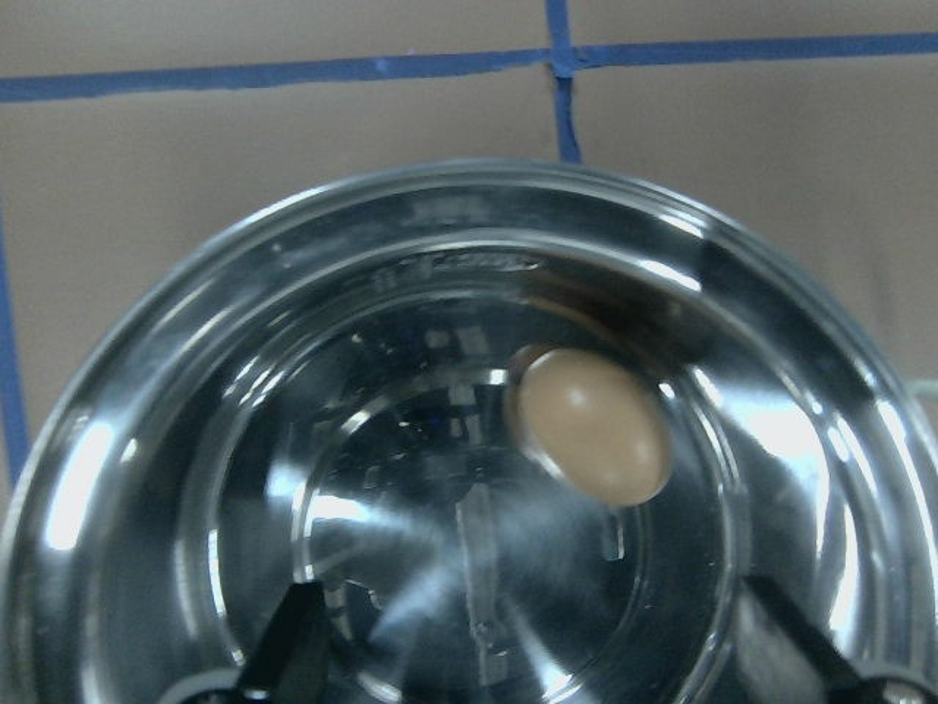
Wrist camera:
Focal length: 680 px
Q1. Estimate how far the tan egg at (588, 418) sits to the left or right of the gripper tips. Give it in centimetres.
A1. 2.6 centimetres to the right.

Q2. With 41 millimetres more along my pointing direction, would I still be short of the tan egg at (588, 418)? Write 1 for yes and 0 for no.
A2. 1

